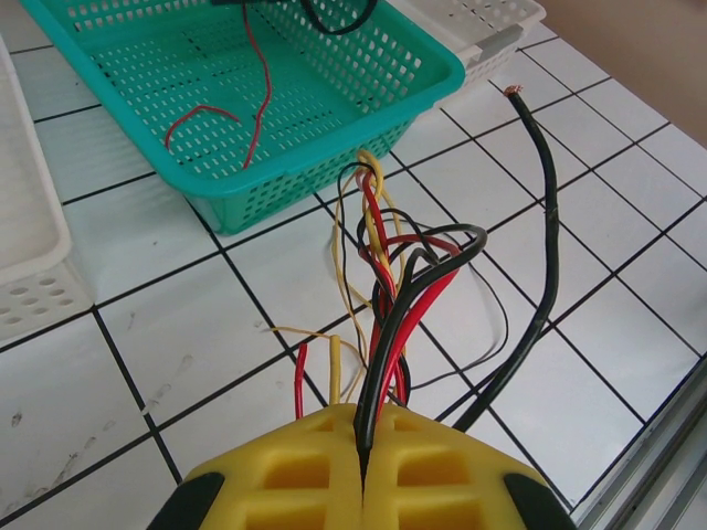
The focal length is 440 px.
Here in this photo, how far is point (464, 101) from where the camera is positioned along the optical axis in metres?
0.513

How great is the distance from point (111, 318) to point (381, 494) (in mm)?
300

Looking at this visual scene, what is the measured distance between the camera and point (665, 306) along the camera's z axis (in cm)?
40.4

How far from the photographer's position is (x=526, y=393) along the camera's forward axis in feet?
1.093

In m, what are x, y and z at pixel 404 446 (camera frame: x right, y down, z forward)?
(0.009, 0.030, 0.072)

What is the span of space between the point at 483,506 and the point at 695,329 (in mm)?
451

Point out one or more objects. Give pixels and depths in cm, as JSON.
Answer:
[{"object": "teal basket", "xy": [310, 166], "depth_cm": 28.1}]

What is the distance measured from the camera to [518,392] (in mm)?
332

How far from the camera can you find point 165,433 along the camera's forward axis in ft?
0.899

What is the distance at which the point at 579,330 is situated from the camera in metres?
0.372

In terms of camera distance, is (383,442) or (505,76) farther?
(505,76)

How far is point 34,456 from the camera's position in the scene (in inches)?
10.03

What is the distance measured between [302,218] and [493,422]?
0.731 feet

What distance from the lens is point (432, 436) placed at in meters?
0.075

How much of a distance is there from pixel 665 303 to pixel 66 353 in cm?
49.9

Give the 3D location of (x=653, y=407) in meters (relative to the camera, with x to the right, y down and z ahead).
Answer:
(0.242, 0.112, 0.346)

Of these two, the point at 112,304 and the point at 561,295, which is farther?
the point at 561,295
